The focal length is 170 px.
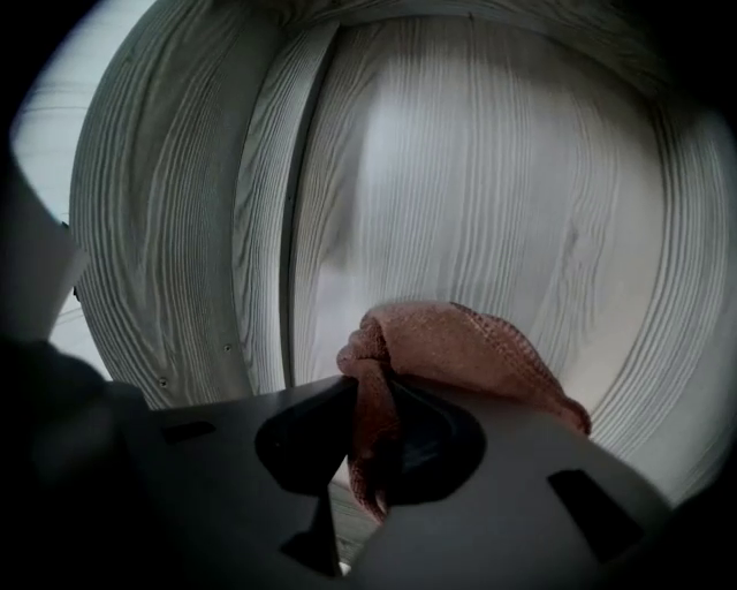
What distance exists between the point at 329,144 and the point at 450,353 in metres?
0.16

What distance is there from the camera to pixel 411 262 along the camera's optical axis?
0.10m

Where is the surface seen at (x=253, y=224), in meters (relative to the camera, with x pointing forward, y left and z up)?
(0.110, 0.086, 0.050)

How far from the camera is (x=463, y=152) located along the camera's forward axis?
0.07m

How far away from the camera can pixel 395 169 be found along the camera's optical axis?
3.46 inches

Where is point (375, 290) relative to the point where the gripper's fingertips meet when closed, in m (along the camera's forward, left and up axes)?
(0.003, -0.010, 0.054)

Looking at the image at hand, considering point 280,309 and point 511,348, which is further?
point 280,309

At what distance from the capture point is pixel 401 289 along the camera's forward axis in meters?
0.10

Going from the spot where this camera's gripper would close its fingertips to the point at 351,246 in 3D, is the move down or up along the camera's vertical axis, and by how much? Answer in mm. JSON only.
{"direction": "up", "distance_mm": 82}

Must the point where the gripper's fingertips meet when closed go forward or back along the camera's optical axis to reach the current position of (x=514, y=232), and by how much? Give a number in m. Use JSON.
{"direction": "back", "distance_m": 0.029}

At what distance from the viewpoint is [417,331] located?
104 millimetres

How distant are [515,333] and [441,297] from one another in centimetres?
6.5

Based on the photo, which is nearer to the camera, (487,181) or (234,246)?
(487,181)

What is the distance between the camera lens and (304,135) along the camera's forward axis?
0.09m

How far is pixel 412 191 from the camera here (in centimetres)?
8.9

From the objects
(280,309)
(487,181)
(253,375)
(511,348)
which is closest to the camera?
(487,181)

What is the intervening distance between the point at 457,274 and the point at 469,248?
1.6 centimetres

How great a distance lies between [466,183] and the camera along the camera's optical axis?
0.08m

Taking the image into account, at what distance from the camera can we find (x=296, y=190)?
0.351ft

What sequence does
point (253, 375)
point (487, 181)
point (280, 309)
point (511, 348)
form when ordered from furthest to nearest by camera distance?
point (253, 375) → point (280, 309) → point (511, 348) → point (487, 181)

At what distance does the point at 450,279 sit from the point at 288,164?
0.13 meters

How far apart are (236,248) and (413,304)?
0.455 ft

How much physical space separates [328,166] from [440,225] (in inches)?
3.15

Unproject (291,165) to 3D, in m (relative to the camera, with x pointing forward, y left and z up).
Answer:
(0.097, 0.054, 0.086)

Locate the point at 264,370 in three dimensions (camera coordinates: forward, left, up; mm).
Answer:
(149, 106, -78)

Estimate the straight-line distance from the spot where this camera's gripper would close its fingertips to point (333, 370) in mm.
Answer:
40
